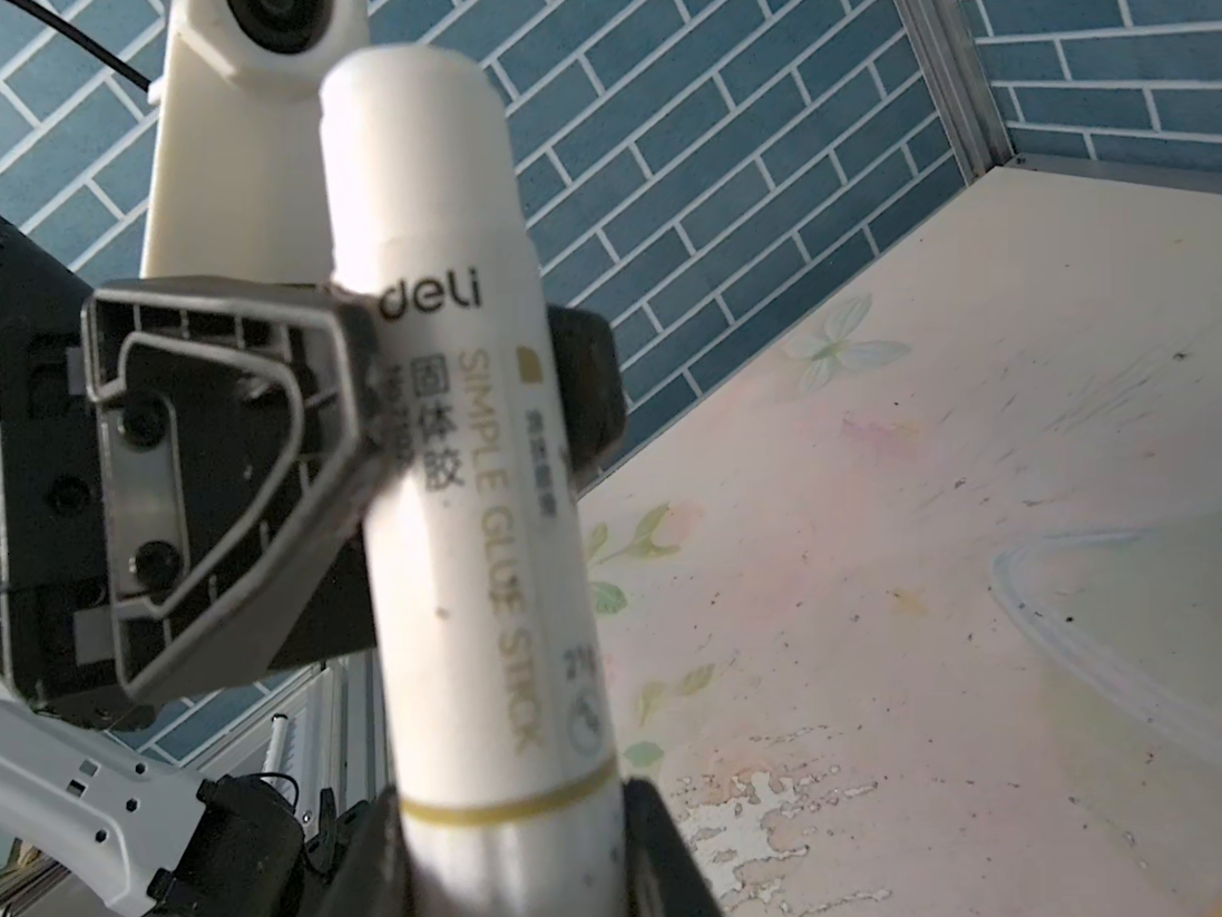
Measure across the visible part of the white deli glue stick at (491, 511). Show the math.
Actual span ≈ 2.4 cm
Edge pixels: (365, 529), (574, 500)
Span in the image = √((574 − 365)² + (529 − 500)²) = 211 px
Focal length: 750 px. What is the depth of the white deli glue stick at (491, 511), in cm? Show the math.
Distance = focal length × actual span / span in the image = 750 × 2.4 / 211 = 8.5 cm
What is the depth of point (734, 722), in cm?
44.6
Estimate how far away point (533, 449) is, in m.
0.08
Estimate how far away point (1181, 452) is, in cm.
40.0
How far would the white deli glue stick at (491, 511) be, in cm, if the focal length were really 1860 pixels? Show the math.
Distance = focal length × actual span / span in the image = 1860 × 2.4 / 211 = 21.2 cm
